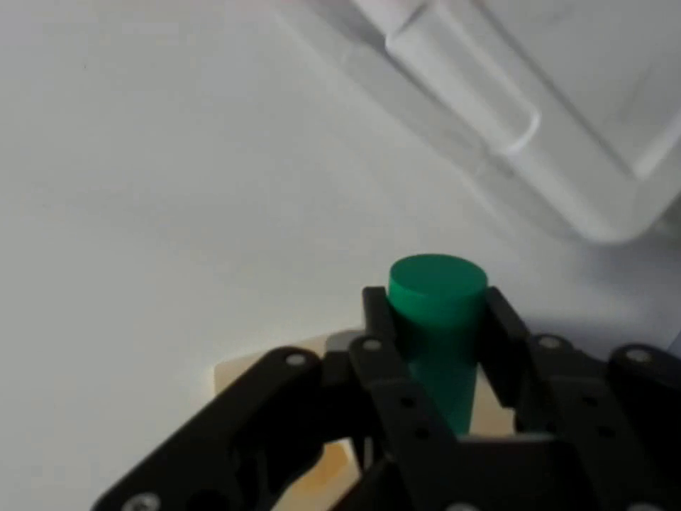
Say which is more distant from the camera: the green block at <437, 280> or point <136, 33>.
Point <136, 33>
Say which is more distant from the camera: point <130, 346> or point <640, 480>.
Point <130, 346>
Say which is more distant from the camera: point <262, 201> or point <221, 489>.
Point <262, 201>
